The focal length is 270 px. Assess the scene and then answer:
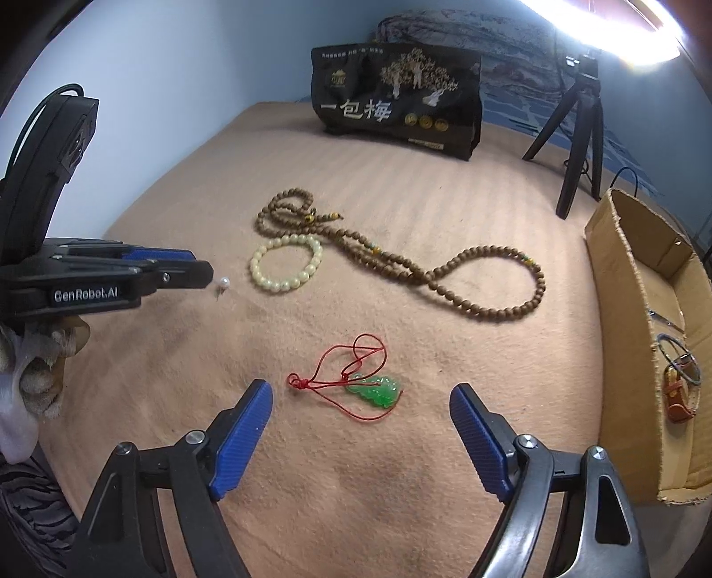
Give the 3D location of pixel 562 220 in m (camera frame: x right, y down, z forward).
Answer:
(0.218, -0.095, 0.222)

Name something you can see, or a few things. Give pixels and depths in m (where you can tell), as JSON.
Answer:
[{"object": "cardboard box", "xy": [622, 283]}, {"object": "pearl", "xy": [224, 282], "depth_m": 0.198}, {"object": "brown-strap watch", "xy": [677, 391]}]

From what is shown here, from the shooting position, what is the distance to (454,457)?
12.6cm

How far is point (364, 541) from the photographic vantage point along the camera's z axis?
10.5 cm

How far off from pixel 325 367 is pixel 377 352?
0.03m

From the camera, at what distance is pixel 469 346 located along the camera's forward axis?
159 millimetres

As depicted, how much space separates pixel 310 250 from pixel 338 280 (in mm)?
41

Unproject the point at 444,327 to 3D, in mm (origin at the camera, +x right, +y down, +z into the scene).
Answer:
(54, 11, 168)

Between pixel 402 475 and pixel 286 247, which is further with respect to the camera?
pixel 286 247

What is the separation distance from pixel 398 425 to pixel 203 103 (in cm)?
61.0

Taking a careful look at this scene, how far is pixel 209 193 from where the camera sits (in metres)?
0.29

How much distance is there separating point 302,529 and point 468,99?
1.323ft

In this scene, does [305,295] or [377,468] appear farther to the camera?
[305,295]

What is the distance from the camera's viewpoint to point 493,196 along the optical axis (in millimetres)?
241

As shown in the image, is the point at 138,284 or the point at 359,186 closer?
the point at 138,284

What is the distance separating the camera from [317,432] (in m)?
0.14

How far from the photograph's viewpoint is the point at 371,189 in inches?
9.99

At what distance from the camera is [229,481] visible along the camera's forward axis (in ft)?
0.21
